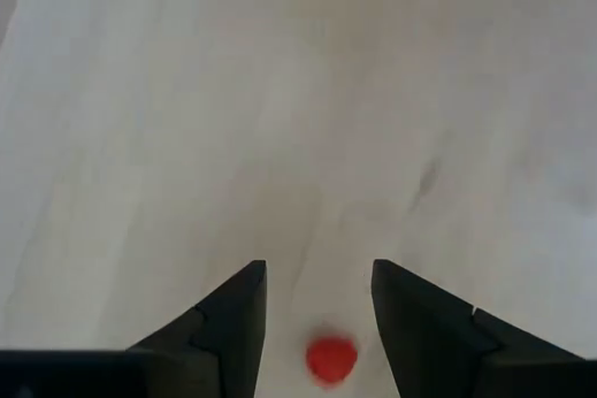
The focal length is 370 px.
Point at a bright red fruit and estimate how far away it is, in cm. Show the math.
Position in the image: (333, 359)
Edges: (306, 361), (356, 361)
Span in pixels = 356 − 306 = 50 px
Actual span ≈ 2.8 cm
Distance = focal length × actual span ÷ span in pixels = 370 × 2.8 ÷ 50 = 20.7 cm
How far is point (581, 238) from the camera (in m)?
0.21
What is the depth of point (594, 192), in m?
0.21
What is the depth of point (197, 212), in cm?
20.2
